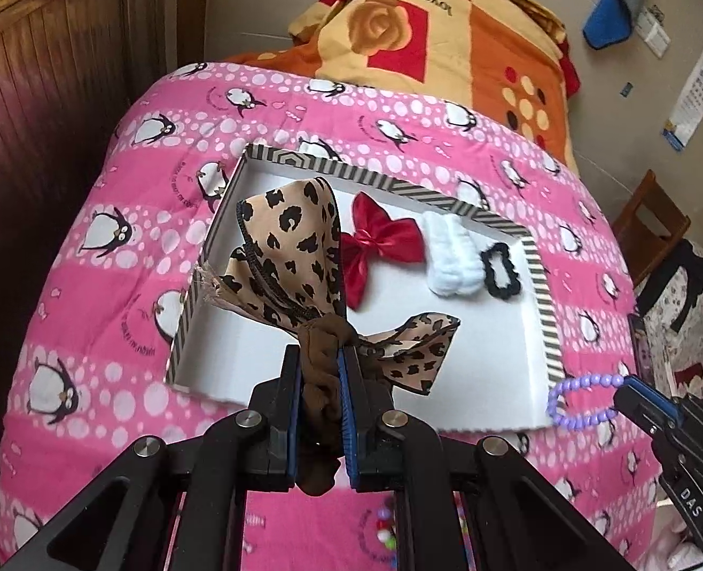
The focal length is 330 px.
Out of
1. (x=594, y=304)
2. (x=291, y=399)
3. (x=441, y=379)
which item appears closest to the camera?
(x=291, y=399)

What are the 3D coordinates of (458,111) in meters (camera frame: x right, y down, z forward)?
(0.158, -0.244, 0.405)

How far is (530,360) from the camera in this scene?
30.3 cm

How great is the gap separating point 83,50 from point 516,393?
0.661 m

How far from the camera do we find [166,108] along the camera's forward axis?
0.295 meters

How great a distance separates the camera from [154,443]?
5.8 cm

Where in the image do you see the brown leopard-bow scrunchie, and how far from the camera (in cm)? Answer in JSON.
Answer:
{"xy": [317, 389], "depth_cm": 10.3}

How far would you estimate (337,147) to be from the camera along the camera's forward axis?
345mm

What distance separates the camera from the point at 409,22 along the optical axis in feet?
1.280

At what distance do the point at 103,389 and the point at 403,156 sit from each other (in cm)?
37.6

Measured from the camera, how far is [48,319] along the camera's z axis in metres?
0.174

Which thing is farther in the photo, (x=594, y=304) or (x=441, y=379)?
(x=594, y=304)

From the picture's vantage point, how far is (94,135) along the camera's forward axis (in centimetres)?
36.3

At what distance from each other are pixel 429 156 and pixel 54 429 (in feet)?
1.532

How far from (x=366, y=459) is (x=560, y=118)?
0.695 meters

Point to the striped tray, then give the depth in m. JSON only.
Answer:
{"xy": [541, 299], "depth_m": 0.316}

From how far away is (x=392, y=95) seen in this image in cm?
39.6

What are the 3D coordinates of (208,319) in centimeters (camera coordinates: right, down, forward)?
(-10.4, 2.6, 22.4)

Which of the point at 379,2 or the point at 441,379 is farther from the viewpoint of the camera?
the point at 379,2
